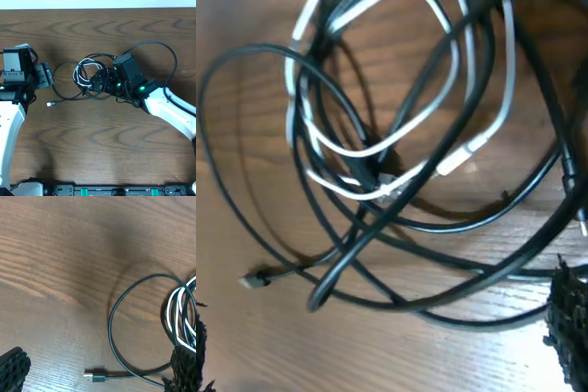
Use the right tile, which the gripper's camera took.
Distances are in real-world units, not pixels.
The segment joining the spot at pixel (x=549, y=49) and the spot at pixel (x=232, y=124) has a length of 9.4 inches.
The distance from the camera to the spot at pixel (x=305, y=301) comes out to 10.1 inches.
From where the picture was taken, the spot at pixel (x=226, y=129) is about 11.3 inches away.
